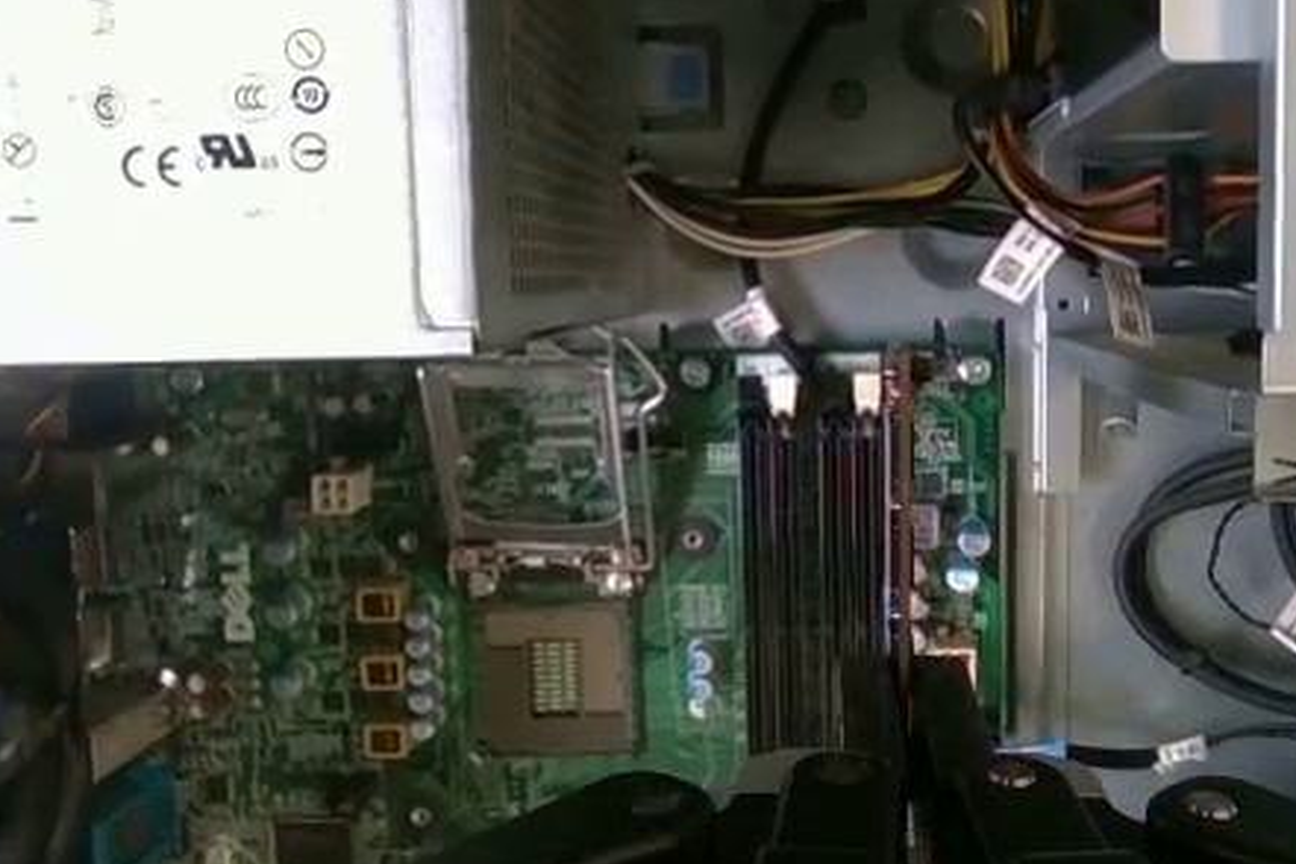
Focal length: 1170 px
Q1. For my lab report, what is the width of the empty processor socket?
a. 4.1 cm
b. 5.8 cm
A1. a.

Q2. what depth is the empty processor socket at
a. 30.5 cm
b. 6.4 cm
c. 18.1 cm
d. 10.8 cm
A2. a.

